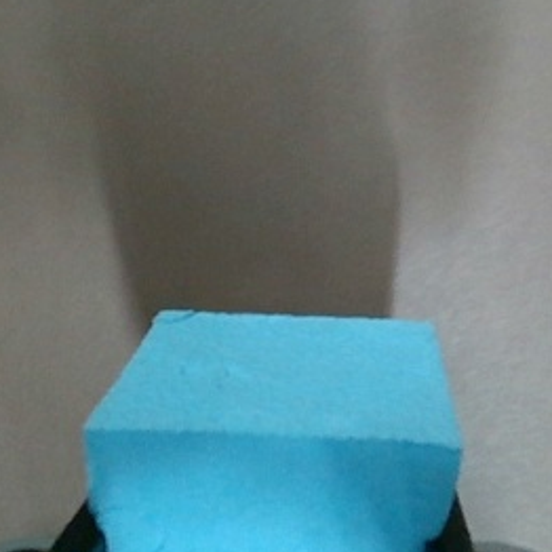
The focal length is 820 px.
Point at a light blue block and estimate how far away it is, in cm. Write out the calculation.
Pixel: (274, 454)
Endpoints: (97, 514), (445, 514)
Apparent span = 445 − 97 = 348 px
Real span ≈ 5.4 cm
Depth = focal length × real span / apparent span = 820 × 5.4 / 348 = 12.7 cm
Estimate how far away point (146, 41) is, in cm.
19.3
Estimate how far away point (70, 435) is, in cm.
22.5
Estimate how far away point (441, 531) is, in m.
0.130
